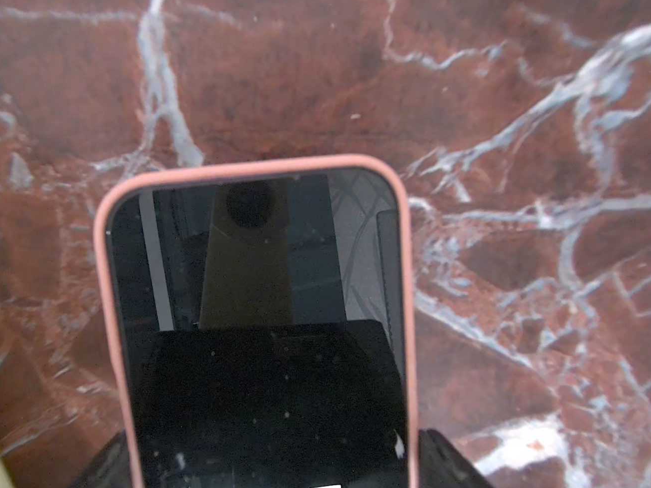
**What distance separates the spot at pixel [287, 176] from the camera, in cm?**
9 cm

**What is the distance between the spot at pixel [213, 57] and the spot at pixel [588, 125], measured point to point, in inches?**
4 in

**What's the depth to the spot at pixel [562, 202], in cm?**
11 cm

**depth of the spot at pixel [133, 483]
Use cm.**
8 cm

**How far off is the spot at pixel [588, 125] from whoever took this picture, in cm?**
11 cm

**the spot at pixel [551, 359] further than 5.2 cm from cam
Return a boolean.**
True

